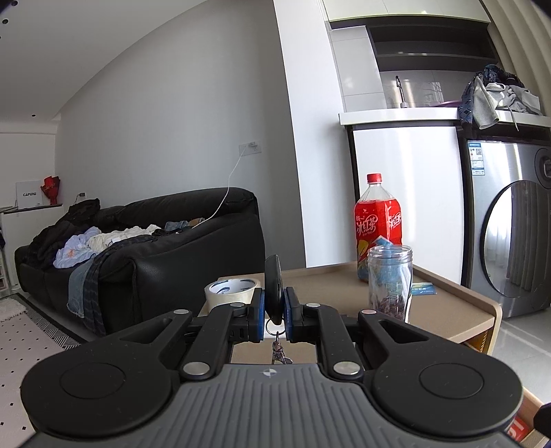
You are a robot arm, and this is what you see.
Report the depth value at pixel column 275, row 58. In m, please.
1.55 m

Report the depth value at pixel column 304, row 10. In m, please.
1.02 m

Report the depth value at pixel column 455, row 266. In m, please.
0.89 m

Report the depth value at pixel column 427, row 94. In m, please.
1.29 m

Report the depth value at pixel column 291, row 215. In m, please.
1.73 m

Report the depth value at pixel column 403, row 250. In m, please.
0.29 m

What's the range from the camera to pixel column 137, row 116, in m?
2.08 m

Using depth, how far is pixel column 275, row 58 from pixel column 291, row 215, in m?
1.15 m

